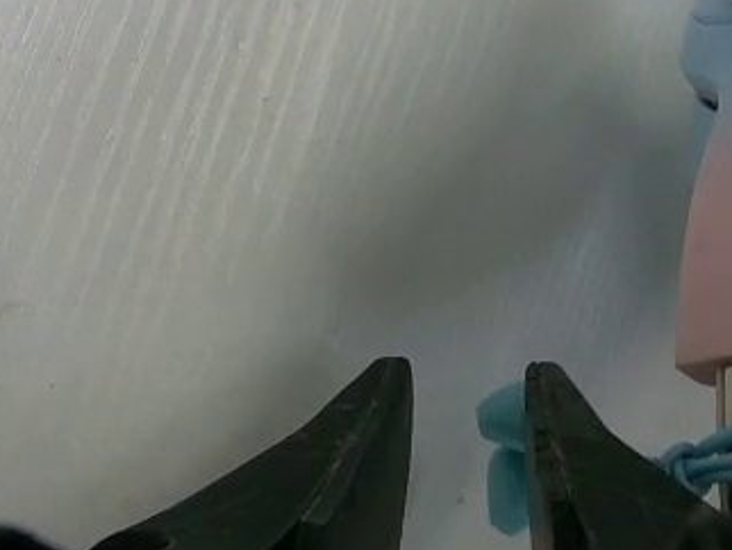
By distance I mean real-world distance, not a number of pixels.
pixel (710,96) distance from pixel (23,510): 0.122 m
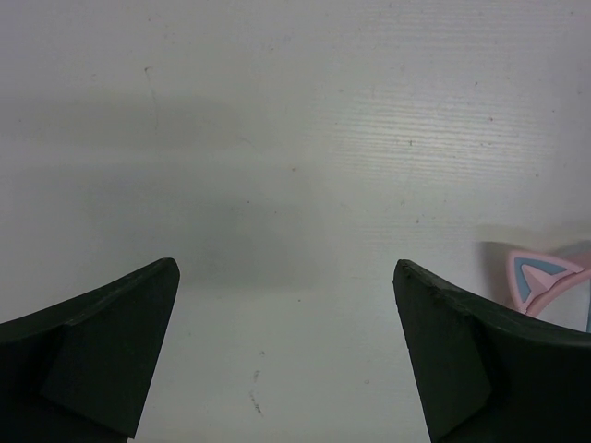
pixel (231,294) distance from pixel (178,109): 0.146 m
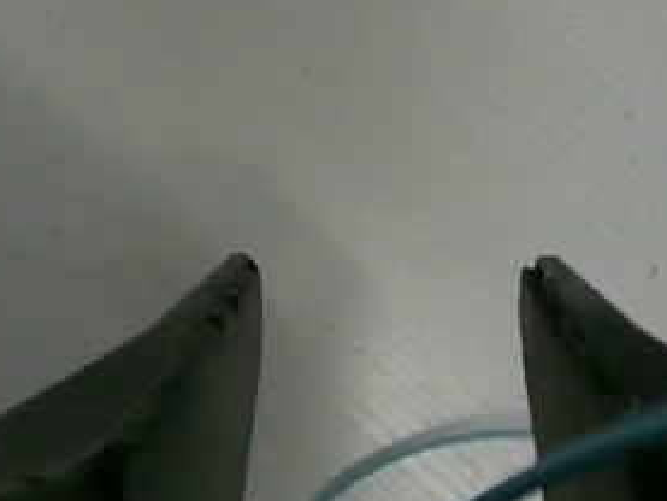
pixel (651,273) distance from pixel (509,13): 0.077 m
